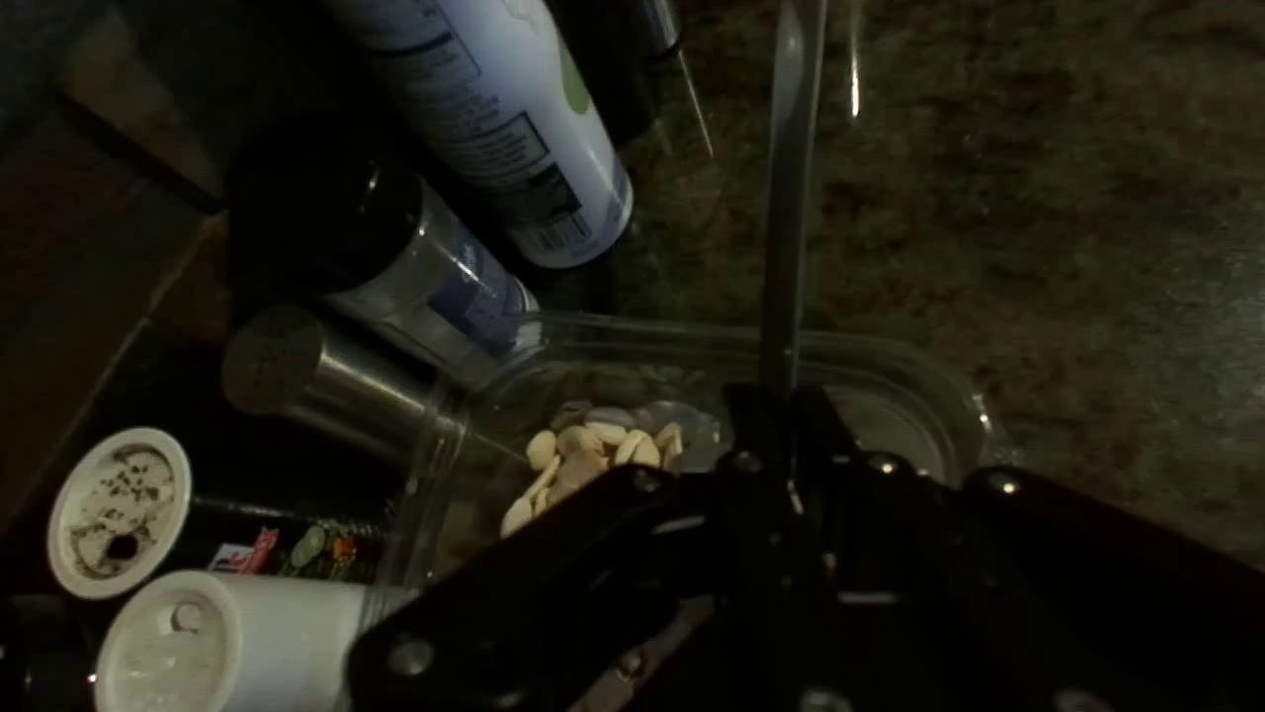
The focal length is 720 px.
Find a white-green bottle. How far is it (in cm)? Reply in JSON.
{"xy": [467, 55], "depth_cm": 18.1}
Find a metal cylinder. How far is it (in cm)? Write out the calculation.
Location: (300, 374)
Edges: (230, 345), (426, 412)
Size in pixels = √((426 - 230)² + (412 - 345)²) = 207 px
True size ≈ 5.9 cm
Distance from the camera = focal length · true size / size in pixels = 720 · 5.9 / 207 = 20.5 cm
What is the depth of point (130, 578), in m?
0.167
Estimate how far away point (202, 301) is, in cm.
19.7
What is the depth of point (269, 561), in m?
0.194
